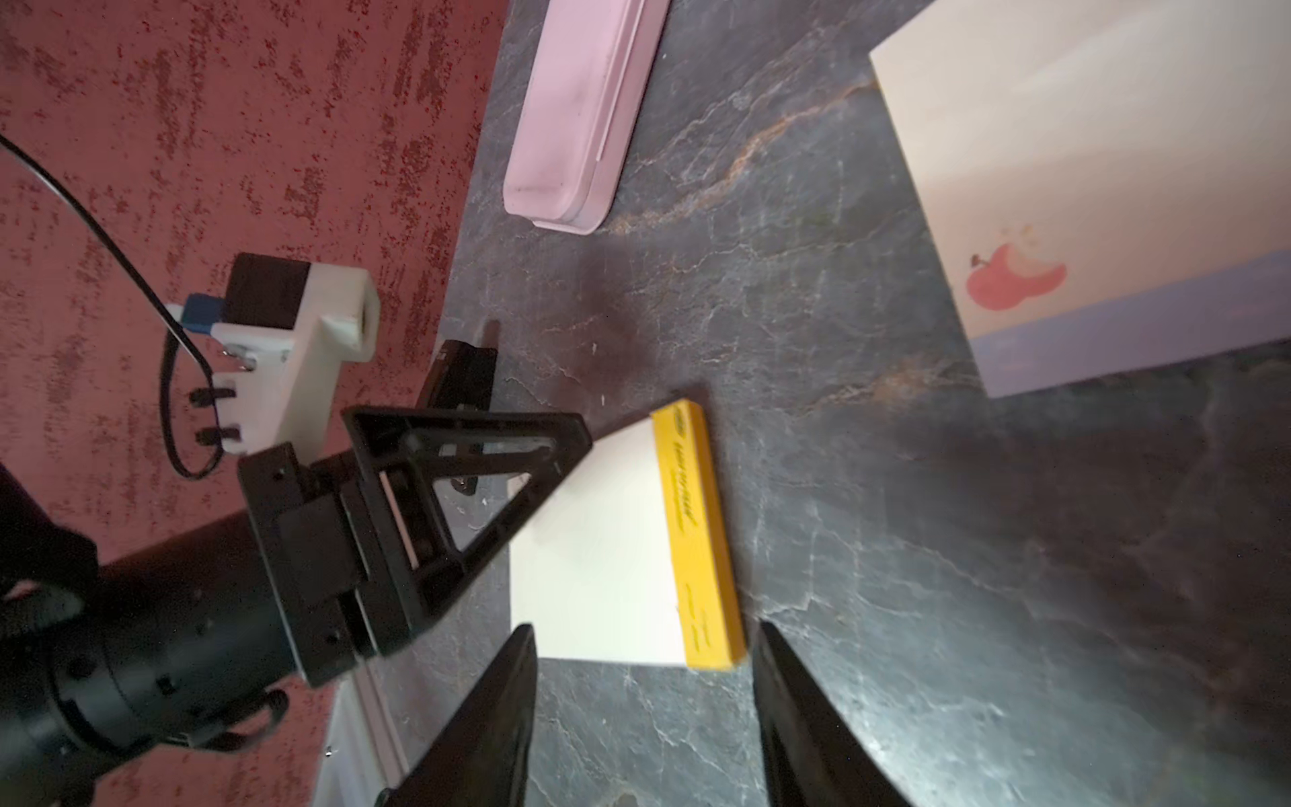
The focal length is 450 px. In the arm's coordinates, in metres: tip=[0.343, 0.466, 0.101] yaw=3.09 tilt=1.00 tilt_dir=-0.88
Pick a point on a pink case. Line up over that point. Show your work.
Pink case: at (598, 43)
Going straight down, the gripper lands at: (823, 596)
Error right in the image ≈ -0.081 m
Error up in the image ≈ 0.244 m
Image right, in the arm's axes = (cos(yaw), sin(yaw)) = (cos(3.09), sin(3.09)) = (-0.999, 0.052)
Image up, in the arm's axes = (-sin(yaw), cos(yaw)) = (-0.052, -0.999)
Move = error right × image right + error up × image up = -0.081 × (-0.999, 0.052) + 0.244 × (-0.052, -0.999) = (0.068, -0.248) m
Target = tip + move = (0.343, 0.466) + (0.068, -0.248) = (0.411, 0.218) m
Distance to move = √(0.068² + (-0.248)²) = 0.257 m
Already lined up (within 0.02 m)? 0.257 ≥ 0.02, so no
